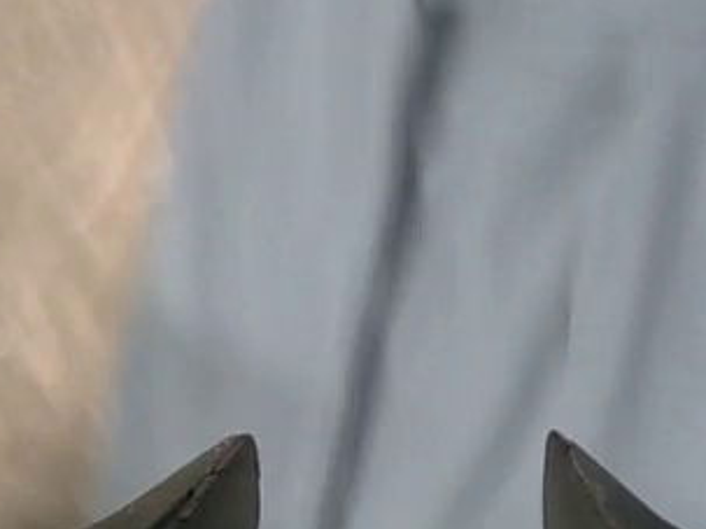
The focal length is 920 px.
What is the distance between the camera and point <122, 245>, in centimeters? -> Roughly 39.6 cm.
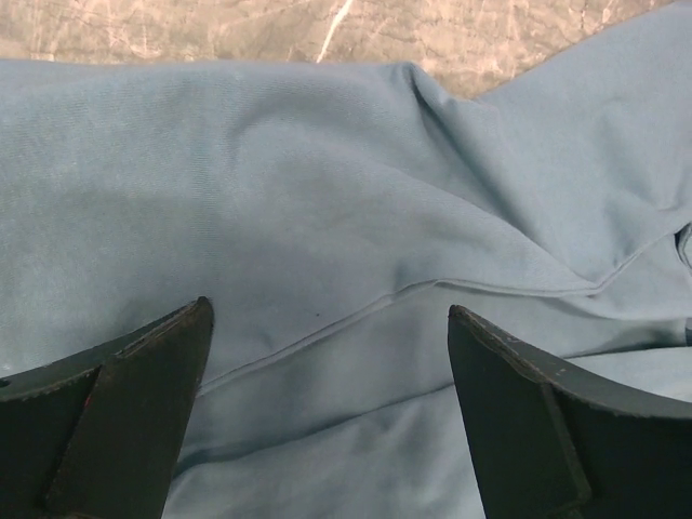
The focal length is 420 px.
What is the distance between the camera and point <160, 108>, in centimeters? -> Roughly 13.9 cm.
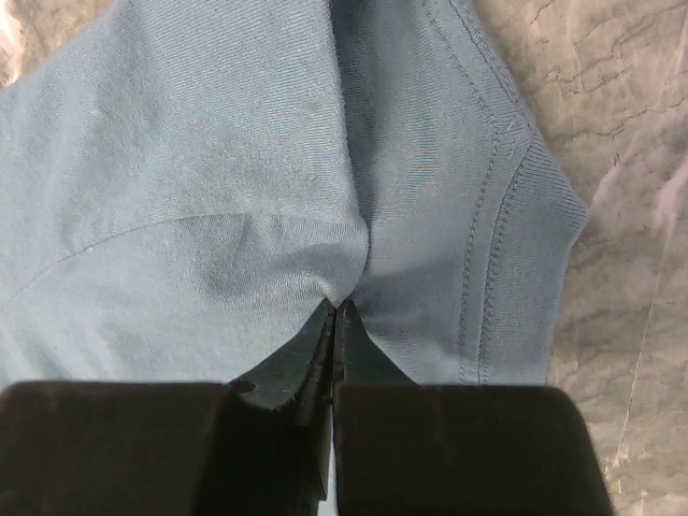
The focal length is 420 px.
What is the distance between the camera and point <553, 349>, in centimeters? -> Roughly 13.5 cm.
